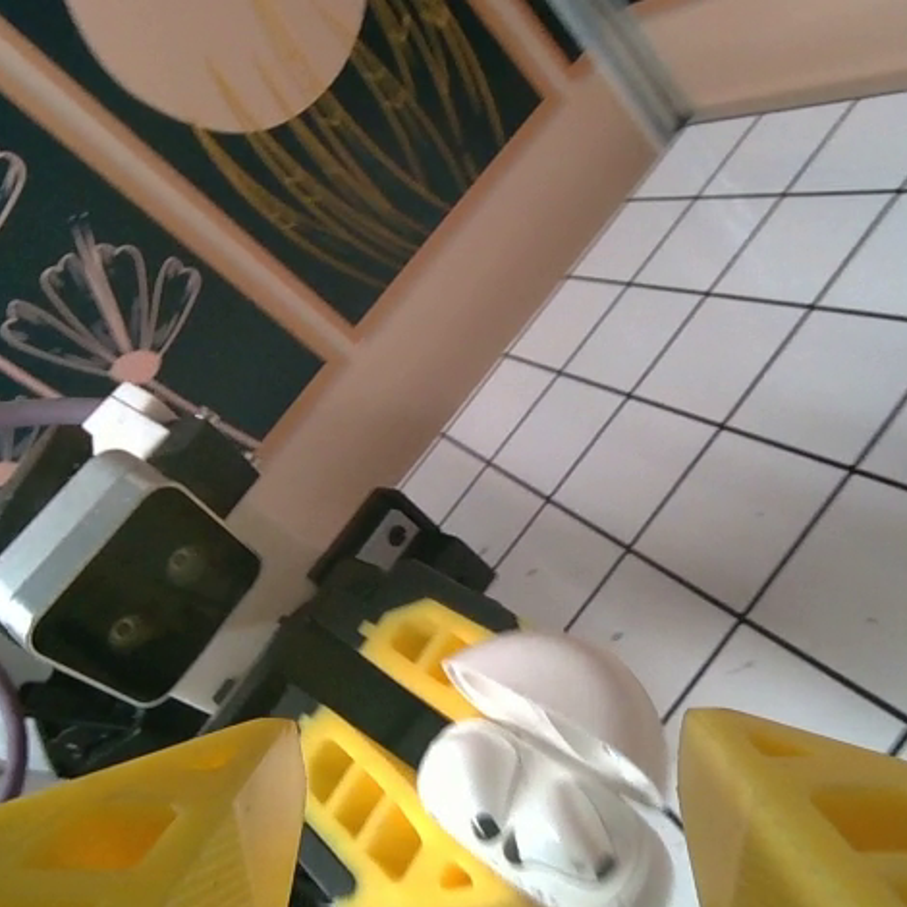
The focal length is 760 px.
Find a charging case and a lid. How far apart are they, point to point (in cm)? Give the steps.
Charging case: pixel (545, 782), depth ≈ 12.5 cm
Lid: pixel (558, 689), depth ≈ 12.4 cm
Offset in the image plane ≈ 1.6 cm
Depth offset = 12.5 - 12.4 = 0.1 cm
Straight-line distance = √(offset in the image plane² + depth offset²) = √(1.6² + 0.1²) = 1.6 cm
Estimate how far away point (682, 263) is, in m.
0.631
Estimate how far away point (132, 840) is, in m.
0.072
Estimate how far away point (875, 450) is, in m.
0.406
